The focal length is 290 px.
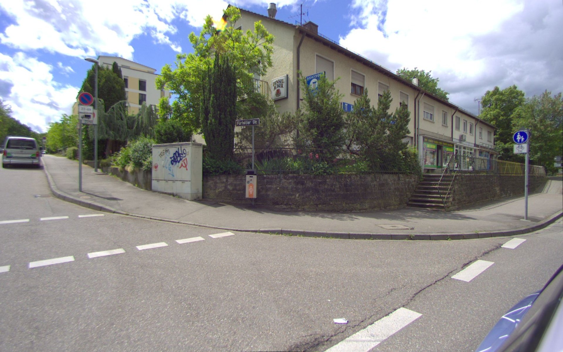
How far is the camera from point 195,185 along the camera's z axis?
372 inches

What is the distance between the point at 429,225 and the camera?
25.5ft

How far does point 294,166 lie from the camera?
988 cm

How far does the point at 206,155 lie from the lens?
1051 cm

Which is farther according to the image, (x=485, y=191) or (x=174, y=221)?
(x=485, y=191)

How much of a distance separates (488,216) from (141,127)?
20.4 metres

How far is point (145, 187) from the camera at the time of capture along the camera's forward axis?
1082 centimetres

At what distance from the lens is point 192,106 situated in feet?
40.4

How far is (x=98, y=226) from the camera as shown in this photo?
6201 mm

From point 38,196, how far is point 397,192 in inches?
503

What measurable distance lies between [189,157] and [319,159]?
4.50 metres

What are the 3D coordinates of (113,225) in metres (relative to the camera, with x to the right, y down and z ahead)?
(-3.54, 1.11, 6.29)

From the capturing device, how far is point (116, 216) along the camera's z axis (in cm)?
720

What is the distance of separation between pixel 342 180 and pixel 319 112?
2.38 metres

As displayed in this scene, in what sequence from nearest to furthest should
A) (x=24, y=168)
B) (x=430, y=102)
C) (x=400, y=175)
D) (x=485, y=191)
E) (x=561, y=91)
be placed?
(x=400, y=175) < (x=485, y=191) < (x=24, y=168) < (x=430, y=102) < (x=561, y=91)

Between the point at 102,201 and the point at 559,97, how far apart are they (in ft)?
154

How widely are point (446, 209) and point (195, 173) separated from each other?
946 centimetres

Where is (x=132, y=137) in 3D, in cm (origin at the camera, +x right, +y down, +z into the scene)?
(-987, -233, 1980)

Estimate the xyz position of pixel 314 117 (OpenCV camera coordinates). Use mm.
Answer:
(1273, -1832, 10007)

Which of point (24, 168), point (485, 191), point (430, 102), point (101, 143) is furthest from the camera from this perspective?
point (430, 102)

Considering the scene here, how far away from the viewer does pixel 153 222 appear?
6757 millimetres

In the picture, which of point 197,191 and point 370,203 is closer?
point 197,191
